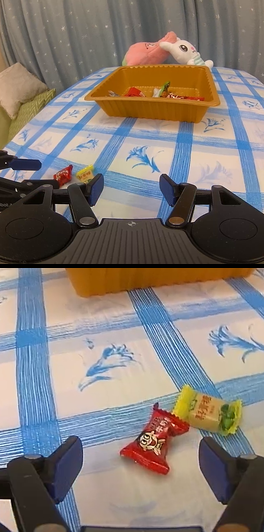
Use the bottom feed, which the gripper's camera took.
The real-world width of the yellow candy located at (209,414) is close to 2 centimetres.
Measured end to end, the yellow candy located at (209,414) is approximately 5 centimetres.
